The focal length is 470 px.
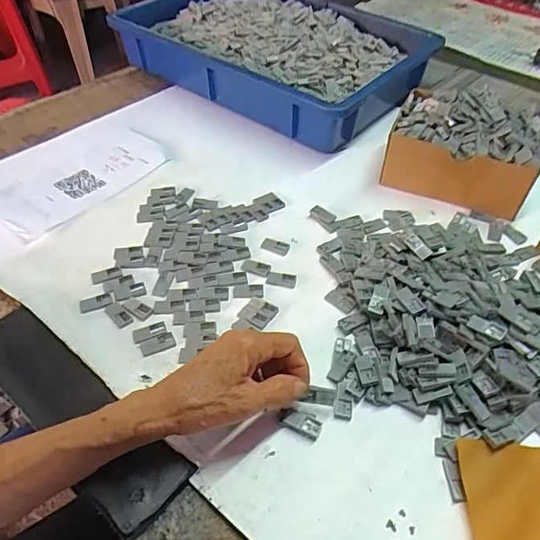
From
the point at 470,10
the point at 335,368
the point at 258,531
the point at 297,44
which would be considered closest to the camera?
the point at 258,531

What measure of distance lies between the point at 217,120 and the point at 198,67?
153mm

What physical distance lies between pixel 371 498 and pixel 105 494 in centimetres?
17.8

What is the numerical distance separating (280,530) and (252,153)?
433 mm

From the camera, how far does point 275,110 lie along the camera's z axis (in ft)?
2.135

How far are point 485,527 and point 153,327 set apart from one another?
0.289 m

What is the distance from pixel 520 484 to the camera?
324mm

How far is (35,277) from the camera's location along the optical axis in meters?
0.454

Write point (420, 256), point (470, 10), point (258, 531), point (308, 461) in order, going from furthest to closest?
point (470, 10), point (420, 256), point (308, 461), point (258, 531)

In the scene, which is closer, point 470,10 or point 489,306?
point 489,306

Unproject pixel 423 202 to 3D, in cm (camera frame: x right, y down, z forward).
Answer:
(17.4, -7.6, 52.8)

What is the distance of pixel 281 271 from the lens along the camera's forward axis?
17.86 inches

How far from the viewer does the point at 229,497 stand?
0.310 meters

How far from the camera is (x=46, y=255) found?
0.473 m

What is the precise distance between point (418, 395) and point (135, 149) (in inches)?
18.32

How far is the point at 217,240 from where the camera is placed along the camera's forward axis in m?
0.483

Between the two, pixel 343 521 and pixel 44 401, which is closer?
pixel 343 521

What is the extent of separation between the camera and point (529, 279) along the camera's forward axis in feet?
1.480

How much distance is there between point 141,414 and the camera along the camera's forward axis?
11.40 inches

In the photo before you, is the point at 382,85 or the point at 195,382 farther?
the point at 382,85

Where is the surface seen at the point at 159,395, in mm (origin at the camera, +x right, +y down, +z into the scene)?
(-70, 80, 297)

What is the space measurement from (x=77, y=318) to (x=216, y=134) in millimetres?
323

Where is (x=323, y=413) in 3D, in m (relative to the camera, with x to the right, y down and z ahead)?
(0.041, 0.109, 0.353)
